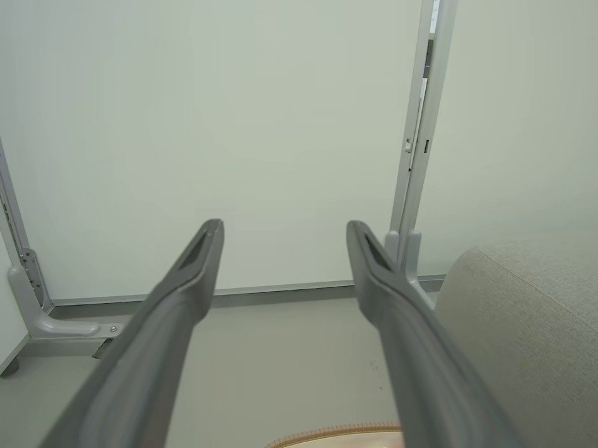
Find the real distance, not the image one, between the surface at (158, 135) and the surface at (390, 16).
approximately 0.587 metres
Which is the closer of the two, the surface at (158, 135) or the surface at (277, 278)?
the surface at (158, 135)
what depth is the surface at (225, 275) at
approximately 0.846 metres
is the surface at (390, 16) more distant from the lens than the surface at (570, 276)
yes
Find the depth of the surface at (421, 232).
approximately 0.925 metres
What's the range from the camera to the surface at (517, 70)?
approximately 0.793 metres
